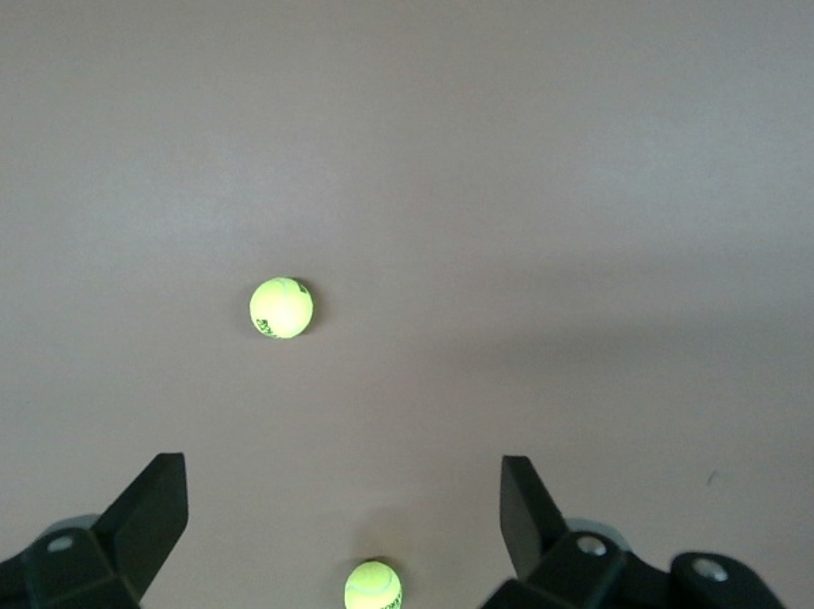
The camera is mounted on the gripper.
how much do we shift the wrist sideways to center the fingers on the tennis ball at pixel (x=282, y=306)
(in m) 0.092 m to the left.
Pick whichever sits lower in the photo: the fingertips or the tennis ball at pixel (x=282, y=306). The fingertips.
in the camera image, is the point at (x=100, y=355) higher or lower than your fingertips Higher.
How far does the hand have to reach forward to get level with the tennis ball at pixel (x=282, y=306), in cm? About 41.1 cm.
